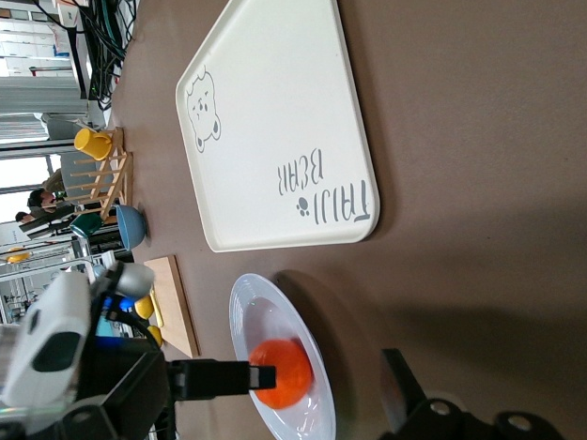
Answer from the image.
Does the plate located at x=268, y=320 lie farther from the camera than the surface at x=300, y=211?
yes

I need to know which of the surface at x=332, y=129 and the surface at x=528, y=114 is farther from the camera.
the surface at x=332, y=129

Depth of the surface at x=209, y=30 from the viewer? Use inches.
18.3 inches

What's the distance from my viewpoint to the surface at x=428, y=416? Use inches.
3.9 inches

